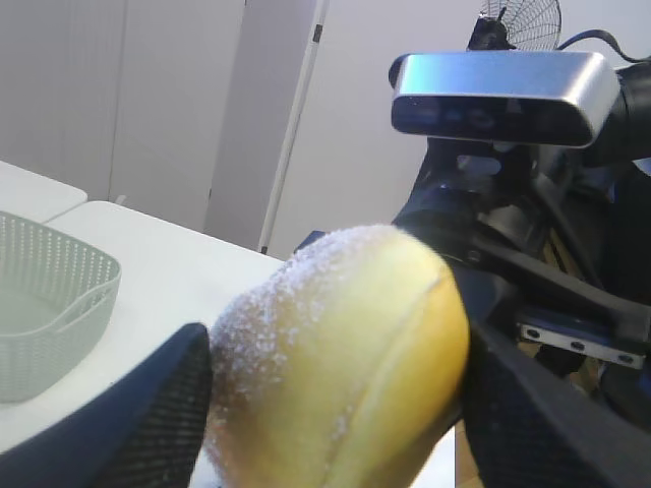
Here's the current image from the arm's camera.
Q1. Lateral shift needed to align the end effector with the bread at (347,357), in centimeters? Leave out the unit. Use signs: + is right.
A1. 0.2

Q2. Camera-to-bread at (347,357) range, in centimeters? Leave out the unit.
A2. 9.4

Q3. Up or down, and how much, to bring the fingers in line with the bread at (347,357) in the wrist camera picture, in centimeters? Leave out the unit. Count down as positive.
A3. -1.6

